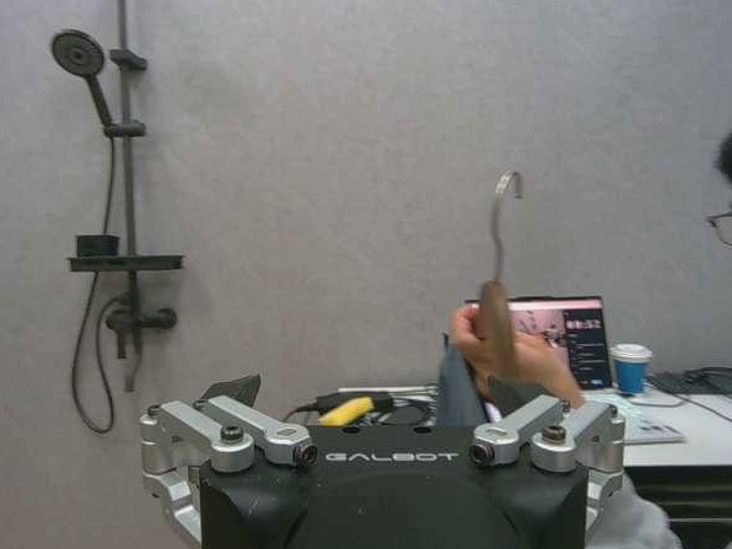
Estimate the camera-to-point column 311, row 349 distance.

1.39 metres

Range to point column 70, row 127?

1.36 metres

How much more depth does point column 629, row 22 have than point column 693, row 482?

0.46 metres

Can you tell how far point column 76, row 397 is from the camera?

1.40 metres

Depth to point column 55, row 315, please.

1.39 metres

